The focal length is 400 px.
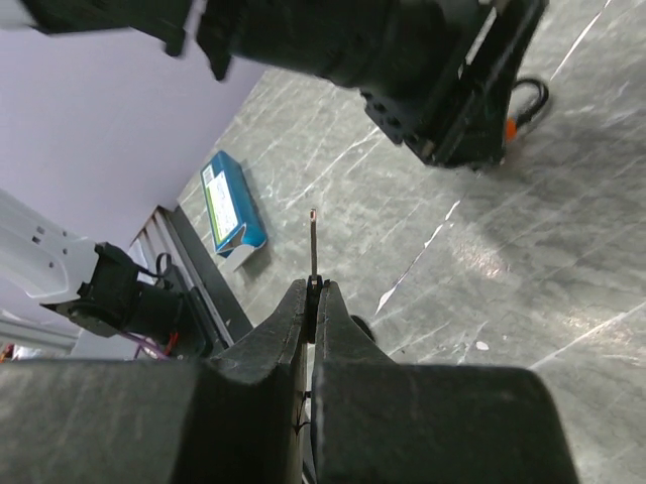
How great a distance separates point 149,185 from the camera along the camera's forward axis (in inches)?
27.94

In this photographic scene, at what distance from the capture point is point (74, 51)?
574 millimetres

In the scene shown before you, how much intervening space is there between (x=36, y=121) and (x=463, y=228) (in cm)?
63.5

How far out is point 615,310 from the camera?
0.217m

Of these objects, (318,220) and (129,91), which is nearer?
(318,220)

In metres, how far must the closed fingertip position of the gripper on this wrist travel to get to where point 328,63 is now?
0.113

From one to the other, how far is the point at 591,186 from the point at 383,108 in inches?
5.67

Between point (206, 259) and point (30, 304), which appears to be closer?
point (206, 259)

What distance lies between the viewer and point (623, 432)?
0.637 ft

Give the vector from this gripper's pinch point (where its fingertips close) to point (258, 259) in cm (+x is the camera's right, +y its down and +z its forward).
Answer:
(-7.8, 0.5, 31.2)

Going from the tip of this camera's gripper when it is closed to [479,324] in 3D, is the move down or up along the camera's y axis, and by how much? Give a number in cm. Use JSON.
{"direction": "down", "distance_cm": 3.8}

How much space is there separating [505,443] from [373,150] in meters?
0.397

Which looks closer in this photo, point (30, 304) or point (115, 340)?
point (115, 340)

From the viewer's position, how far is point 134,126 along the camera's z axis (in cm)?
65.6

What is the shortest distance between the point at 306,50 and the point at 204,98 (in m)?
0.574

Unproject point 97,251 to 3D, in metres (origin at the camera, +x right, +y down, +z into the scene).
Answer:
(-0.248, 0.012, 0.419)

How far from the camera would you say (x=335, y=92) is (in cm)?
50.9

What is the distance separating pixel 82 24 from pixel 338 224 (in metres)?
0.269

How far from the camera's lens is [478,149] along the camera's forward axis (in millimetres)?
266

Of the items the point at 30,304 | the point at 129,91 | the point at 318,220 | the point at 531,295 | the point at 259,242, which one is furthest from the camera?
the point at 30,304

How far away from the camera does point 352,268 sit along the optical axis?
359mm

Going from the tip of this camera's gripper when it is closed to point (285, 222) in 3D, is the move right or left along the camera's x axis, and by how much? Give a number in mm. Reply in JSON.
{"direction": "left", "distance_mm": 47}

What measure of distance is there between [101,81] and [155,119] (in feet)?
0.310

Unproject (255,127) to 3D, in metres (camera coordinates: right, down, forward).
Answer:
(-0.117, -0.176, 0.621)

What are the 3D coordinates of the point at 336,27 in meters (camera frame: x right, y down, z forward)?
(0.003, -0.097, 0.180)

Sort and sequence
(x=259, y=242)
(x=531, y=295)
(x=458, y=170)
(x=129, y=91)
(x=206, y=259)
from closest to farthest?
(x=531, y=295)
(x=458, y=170)
(x=259, y=242)
(x=206, y=259)
(x=129, y=91)

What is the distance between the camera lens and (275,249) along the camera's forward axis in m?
0.449
